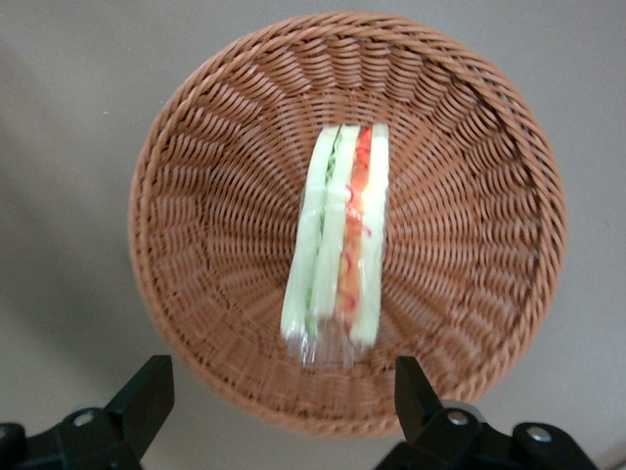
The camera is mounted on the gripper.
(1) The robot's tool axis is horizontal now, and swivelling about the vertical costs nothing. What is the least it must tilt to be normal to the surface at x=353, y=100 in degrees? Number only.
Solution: 71
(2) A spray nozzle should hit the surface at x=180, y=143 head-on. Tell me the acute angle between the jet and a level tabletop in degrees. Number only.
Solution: 30
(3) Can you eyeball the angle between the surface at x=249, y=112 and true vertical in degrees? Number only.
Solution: 43
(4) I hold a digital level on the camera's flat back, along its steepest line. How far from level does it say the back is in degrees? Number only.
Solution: 13
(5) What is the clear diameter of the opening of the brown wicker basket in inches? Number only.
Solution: 11
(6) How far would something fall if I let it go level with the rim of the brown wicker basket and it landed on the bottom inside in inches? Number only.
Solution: 2
